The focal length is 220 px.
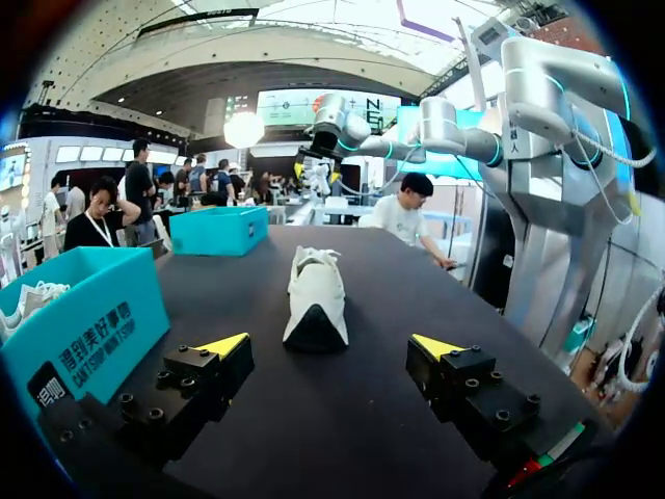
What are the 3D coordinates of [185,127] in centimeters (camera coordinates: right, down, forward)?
(-455.7, -398.4, 491.6)

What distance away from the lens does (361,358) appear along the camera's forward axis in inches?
10.84

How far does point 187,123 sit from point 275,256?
7273 mm

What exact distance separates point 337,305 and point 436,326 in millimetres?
201

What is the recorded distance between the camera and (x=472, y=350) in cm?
6.9

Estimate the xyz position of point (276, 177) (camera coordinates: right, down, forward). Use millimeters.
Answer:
(-1590, -2276, 6083)

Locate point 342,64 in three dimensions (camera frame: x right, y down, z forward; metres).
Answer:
(0.312, -5.123, 4.304)

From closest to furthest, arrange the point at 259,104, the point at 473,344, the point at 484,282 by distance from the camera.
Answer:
the point at 473,344
the point at 484,282
the point at 259,104

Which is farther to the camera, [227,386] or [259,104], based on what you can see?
[259,104]

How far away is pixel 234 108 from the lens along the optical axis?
16.729ft

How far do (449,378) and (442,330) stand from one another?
0.320 meters

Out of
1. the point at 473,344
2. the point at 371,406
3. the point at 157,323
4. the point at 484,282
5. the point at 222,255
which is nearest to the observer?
the point at 371,406

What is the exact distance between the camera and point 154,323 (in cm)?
24.5

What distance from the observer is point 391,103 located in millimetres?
5443

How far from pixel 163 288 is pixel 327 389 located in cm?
45.1

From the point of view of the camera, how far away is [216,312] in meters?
0.357

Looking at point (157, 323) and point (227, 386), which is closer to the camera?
point (227, 386)

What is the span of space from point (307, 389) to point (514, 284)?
793mm

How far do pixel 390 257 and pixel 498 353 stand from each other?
1.707 ft

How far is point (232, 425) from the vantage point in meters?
0.153

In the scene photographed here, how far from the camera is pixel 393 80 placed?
4.608 m

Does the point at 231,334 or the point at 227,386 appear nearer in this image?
the point at 227,386

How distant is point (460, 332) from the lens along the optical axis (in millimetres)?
320
